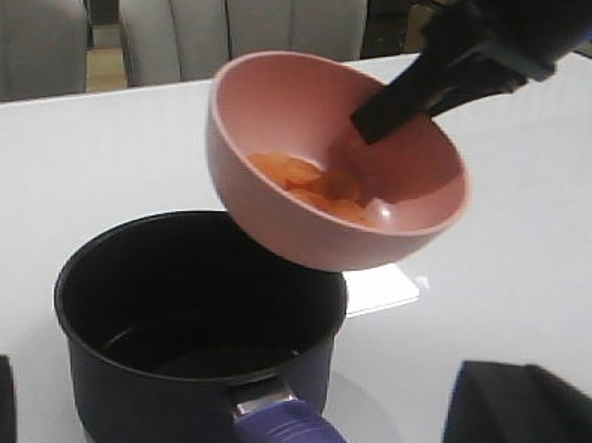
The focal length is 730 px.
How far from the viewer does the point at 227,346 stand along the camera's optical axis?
502 mm

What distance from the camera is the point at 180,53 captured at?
52.86 inches

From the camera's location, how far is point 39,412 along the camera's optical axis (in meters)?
0.44

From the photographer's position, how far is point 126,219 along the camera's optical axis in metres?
0.65

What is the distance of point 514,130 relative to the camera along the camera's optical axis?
0.88 meters

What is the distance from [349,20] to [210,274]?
3.223 feet

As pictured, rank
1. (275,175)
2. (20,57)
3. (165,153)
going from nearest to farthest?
1. (275,175)
2. (165,153)
3. (20,57)

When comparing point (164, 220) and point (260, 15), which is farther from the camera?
point (260, 15)

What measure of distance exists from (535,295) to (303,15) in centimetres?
93.8

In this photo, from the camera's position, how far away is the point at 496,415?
0.09 m

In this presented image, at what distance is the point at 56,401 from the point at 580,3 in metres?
0.36

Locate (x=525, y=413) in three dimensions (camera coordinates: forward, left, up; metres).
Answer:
(0.092, -0.027, -0.023)

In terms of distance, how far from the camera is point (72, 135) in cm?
79.6

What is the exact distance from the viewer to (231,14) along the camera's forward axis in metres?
1.39

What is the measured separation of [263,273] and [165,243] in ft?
0.23

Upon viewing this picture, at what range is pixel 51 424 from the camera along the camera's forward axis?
434 mm

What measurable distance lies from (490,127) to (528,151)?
0.07m

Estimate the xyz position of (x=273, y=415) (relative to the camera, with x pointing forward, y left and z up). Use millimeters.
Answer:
(348, 11, -92)

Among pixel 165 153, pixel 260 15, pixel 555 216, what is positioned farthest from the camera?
pixel 260 15

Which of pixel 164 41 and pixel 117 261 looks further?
pixel 164 41

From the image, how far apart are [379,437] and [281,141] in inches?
7.66

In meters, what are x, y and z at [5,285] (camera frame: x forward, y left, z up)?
(0.552, 0.225, -0.049)

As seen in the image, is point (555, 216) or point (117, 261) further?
point (555, 216)
